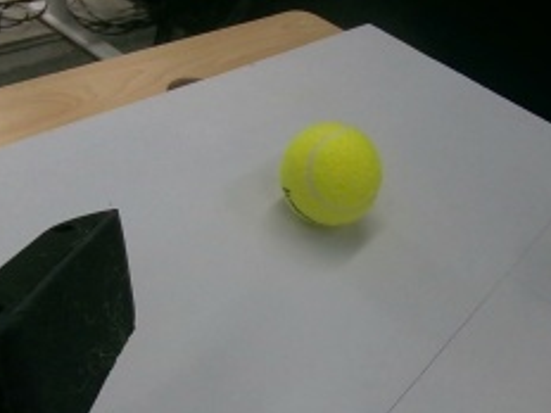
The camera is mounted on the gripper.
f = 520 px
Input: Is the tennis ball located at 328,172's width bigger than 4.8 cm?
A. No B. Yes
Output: B. Yes
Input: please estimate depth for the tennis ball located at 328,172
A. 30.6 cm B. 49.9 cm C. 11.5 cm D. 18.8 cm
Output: A. 30.6 cm
